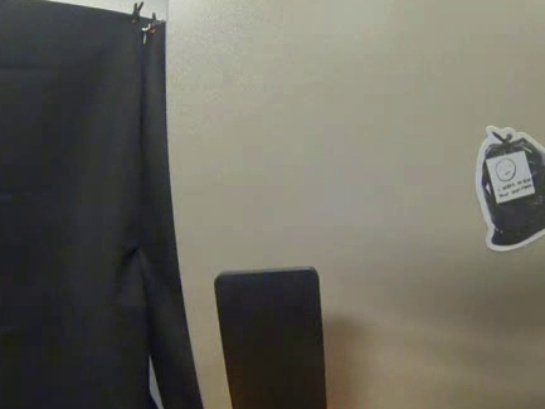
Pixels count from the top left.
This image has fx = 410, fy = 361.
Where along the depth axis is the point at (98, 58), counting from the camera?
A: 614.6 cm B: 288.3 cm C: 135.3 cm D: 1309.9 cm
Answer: C
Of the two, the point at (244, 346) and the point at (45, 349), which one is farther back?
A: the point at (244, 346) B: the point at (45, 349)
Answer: B
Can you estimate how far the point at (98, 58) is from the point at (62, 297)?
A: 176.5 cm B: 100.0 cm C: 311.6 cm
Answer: B
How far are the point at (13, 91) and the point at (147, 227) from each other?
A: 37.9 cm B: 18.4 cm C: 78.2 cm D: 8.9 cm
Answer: C
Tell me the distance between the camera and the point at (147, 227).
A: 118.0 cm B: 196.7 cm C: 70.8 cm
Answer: A
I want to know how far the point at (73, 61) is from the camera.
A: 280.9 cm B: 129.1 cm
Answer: B
